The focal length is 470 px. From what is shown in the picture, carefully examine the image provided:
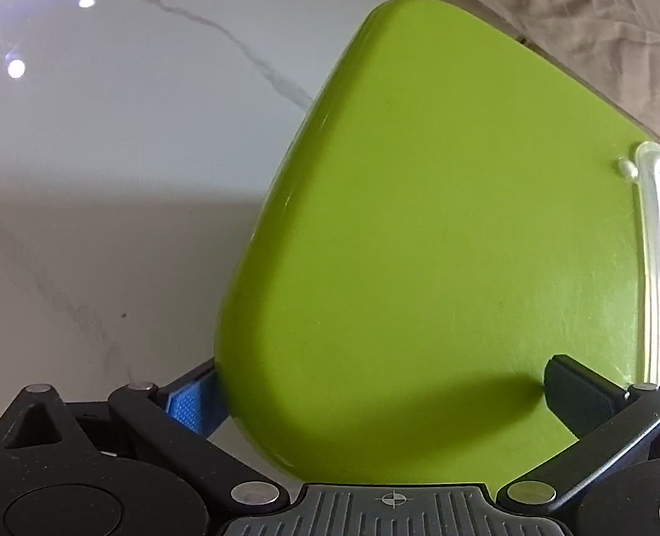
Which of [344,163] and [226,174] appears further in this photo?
[226,174]

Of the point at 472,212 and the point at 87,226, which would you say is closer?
the point at 472,212

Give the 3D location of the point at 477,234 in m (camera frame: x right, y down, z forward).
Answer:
(0.052, -0.012, 0.161)

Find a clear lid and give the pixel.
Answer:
(652, 257)

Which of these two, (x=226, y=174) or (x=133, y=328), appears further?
(x=226, y=174)

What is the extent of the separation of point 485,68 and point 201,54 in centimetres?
23.9

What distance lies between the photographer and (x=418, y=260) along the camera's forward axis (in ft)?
0.494

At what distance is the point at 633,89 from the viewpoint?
766 millimetres

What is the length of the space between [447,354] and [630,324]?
0.093 m

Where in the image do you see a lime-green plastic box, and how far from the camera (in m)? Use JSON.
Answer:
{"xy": [423, 232], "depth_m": 0.155}

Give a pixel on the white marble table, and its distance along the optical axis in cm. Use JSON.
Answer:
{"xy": [46, 144], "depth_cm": 27.0}

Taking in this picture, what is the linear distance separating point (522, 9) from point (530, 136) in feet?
2.444

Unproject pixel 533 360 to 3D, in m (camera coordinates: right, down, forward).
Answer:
(0.069, 0.033, 0.149)

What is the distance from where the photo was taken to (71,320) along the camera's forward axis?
240mm

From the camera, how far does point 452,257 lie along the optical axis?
0.155 metres

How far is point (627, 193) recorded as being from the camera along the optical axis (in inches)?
7.73

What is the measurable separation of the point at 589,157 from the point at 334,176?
132mm

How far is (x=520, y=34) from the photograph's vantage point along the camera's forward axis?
79.4cm

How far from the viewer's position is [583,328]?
0.523 feet

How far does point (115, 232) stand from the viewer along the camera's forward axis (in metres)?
0.267
